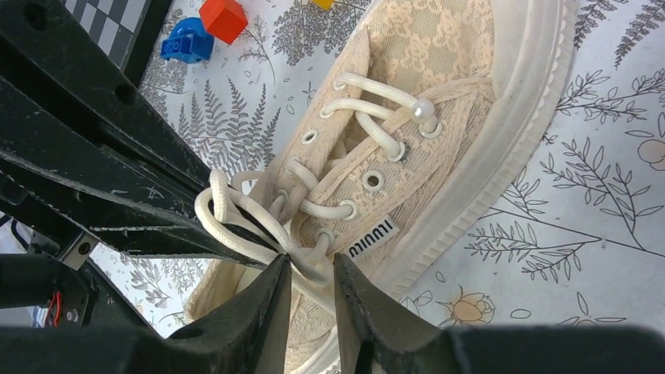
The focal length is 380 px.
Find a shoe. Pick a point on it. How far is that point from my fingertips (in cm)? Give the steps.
Where the fingertips would meet: pixel (311, 262), depth ≈ 14.9 cm
Shoe: pixel (415, 141), depth ≈ 15.4 cm
Ahead = object depth - fingertip depth = 15.4 - 14.9 = 0.5 cm
Right of the fingertips ≈ 4.2 cm
Down from the fingertips ≈ -4.8 cm
Total distance = √(ahead² + right² + down²) = √(0.5² + 4.2² + (-4.8)²) = 6.4 cm
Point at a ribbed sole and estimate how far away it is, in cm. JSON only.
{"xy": [516, 125], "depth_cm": 15.3}
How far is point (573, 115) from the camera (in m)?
0.168
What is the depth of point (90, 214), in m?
0.159
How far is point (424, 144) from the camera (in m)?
0.153
